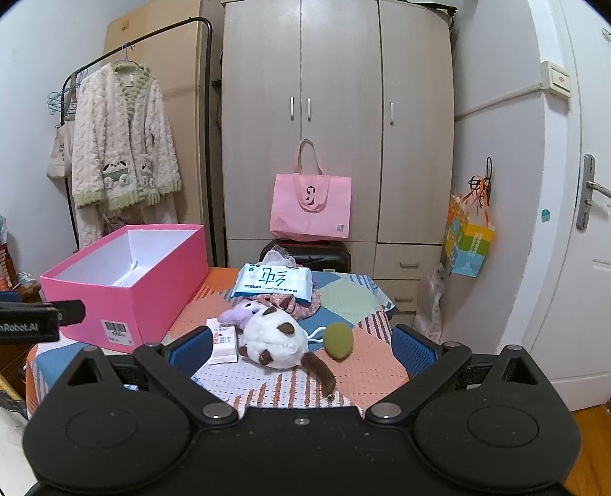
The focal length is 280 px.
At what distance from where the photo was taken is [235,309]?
0.400 meters

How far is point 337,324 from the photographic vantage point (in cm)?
37.0

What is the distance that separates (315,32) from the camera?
0.926 meters

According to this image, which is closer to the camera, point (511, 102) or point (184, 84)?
point (511, 102)

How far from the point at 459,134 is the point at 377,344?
3.814 ft

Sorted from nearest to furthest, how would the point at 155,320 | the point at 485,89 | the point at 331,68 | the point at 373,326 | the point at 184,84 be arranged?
1. the point at 155,320
2. the point at 373,326
3. the point at 485,89
4. the point at 331,68
5. the point at 184,84

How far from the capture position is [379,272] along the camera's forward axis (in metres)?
1.331

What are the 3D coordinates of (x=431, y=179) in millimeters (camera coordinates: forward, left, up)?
(1143, -590, 383)

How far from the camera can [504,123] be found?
664 mm

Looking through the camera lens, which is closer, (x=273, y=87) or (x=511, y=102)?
(x=511, y=102)

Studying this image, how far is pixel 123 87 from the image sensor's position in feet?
2.770

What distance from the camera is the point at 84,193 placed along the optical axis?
796 mm

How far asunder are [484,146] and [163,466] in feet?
3.866

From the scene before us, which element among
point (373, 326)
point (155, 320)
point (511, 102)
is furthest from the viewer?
point (511, 102)

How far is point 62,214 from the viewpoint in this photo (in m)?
1.179

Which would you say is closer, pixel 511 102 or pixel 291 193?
pixel 511 102

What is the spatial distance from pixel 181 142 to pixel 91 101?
0.552 metres

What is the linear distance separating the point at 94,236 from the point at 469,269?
141.7cm

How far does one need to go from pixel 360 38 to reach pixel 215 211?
1.144 metres

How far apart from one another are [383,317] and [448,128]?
1051 mm

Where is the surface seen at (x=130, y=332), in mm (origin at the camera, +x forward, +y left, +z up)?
(319, 222, -88)

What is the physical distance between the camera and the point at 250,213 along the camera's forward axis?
1.254 m

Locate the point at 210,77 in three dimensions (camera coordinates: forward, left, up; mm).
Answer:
(1215, 473, 994)
